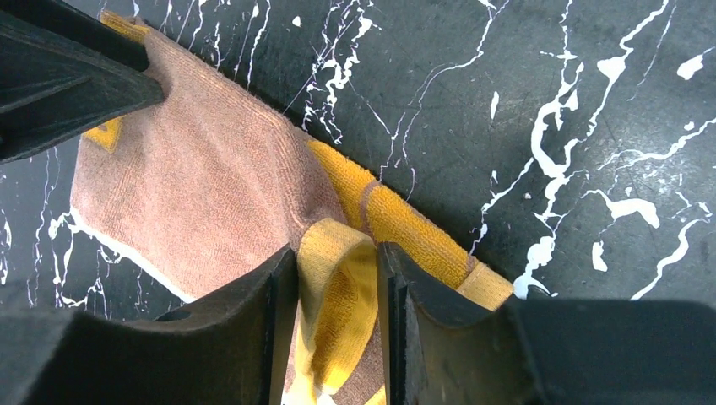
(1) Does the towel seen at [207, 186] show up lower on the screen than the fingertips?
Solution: no
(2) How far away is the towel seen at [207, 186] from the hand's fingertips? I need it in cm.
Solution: 9.1
